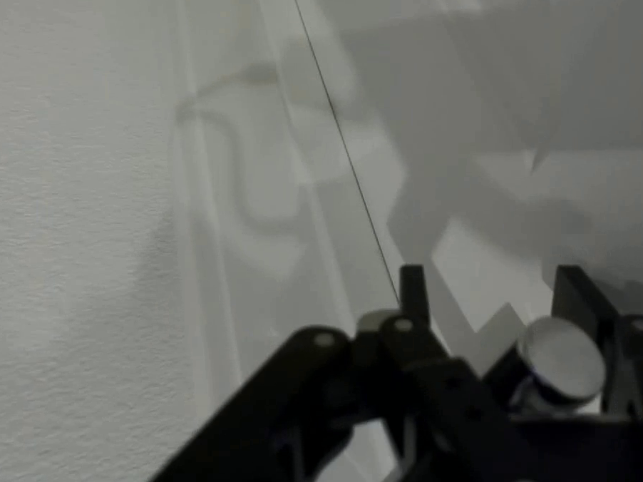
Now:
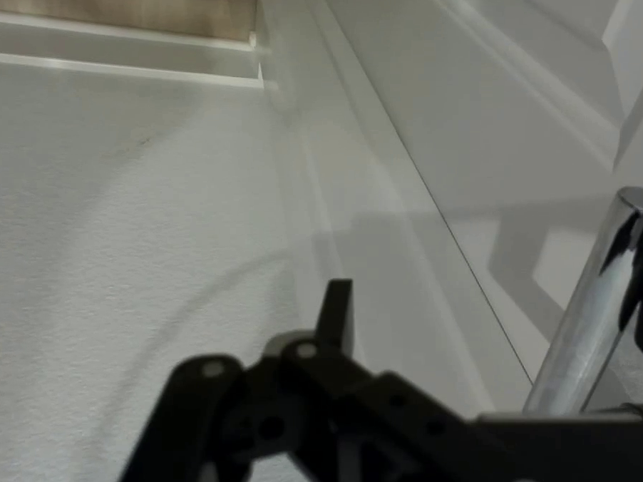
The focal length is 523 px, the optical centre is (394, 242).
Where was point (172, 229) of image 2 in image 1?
[28, 122]
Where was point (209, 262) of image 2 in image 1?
[76, 168]
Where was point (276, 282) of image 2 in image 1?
[161, 198]
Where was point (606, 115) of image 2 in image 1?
[537, 97]
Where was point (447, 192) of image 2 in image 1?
[355, 124]
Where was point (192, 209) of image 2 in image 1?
[54, 96]
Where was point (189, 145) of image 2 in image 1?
[51, 3]
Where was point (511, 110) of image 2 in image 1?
[432, 47]
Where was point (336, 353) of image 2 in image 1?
on the gripper
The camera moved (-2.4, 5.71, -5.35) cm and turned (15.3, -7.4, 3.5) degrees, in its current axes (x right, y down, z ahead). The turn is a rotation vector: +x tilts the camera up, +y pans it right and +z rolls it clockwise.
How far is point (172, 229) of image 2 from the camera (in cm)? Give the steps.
Match in image 1: (28, 122)
Lens distortion: small
With the camera's turn undone = (28, 122) rotated by (-15.3, 7.4, -3.5) degrees = (124, 286)
Disparity in y = 286 − 229 = 57 px
Pixels from centre = 286 − 242 = 44 px
Depth = (focal length × move down − pixels from centre × move ahead) / disparity = (523 × 5.71 − 44 × (-5.35)) / 57 = (2986.33 − (-235.4)) / 57 = 3221.73 / 57 = 56.5 cm
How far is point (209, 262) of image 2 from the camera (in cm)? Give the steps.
Match in image 1: (76, 168)
Lens distortion: small
With the camera's turn undone = (76, 168) rotated by (-15.3, 7.4, -3.5) degrees = (162, 325)
Disparity in y = 325 − 262 = 63 px
Pixels from centre = 325 − 242 = 83 px
Depth = (focal length × move down − pixels from centre × move ahead) / disparity = (523 × 5.71 − 83 × (-5.35)) / 63 = (2986.33 − (-444.05)) / 63 = 3430.38 / 63 = 54.5 cm
